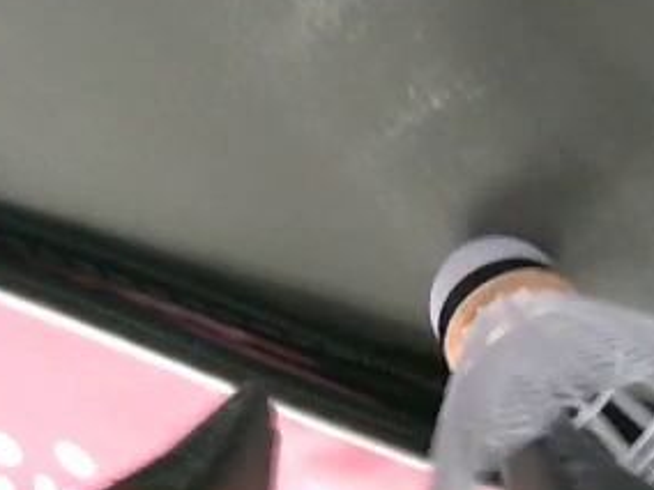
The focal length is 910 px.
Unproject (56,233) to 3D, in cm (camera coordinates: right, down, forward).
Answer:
(-6.7, -0.3, 23.1)

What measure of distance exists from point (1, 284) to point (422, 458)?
11.2 centimetres

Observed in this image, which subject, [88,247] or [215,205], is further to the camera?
[88,247]

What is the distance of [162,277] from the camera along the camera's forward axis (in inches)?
8.78

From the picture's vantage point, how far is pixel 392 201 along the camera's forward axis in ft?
0.599

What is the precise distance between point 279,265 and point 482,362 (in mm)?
73

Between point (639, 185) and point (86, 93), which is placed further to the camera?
point (86, 93)

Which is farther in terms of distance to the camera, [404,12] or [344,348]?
[344,348]

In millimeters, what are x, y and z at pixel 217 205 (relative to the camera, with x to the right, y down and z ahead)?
(-24, -9, 204)

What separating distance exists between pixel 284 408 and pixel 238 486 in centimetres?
9.9

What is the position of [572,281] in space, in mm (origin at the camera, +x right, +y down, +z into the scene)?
(49, 7, 177)

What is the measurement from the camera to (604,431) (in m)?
0.151

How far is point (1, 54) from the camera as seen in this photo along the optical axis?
201 mm

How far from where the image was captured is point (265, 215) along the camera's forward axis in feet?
0.653

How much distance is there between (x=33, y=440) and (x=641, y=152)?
0.650 feet

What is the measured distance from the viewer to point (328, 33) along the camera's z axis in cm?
16.5

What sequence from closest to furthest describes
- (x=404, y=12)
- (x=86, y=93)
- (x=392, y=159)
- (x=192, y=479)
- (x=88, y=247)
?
(x=192, y=479) → (x=404, y=12) → (x=392, y=159) → (x=86, y=93) → (x=88, y=247)

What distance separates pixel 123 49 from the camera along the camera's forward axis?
7.33 inches

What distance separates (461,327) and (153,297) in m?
0.088

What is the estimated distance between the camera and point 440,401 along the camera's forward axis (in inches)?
7.87

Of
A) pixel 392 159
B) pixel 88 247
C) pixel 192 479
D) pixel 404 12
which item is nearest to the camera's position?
pixel 192 479

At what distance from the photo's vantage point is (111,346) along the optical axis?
22.3cm

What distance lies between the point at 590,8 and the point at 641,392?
0.219 ft
